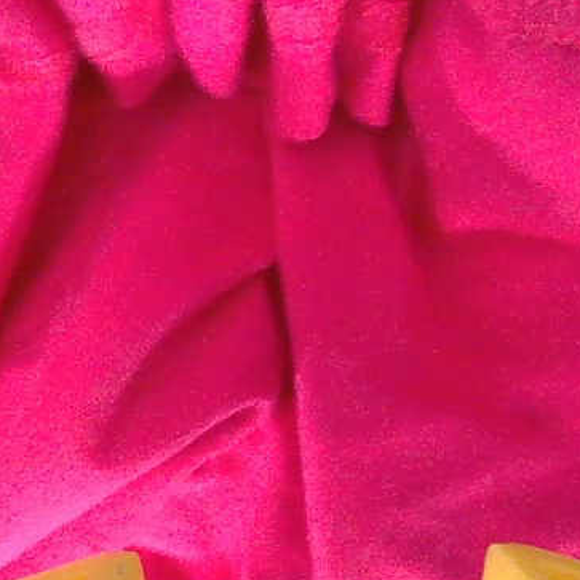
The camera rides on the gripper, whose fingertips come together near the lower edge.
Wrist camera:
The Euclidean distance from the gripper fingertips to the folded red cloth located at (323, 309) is 5.5 centimetres.
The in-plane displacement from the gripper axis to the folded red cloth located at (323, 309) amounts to 0.2 centimetres to the right and 2.3 centimetres up.
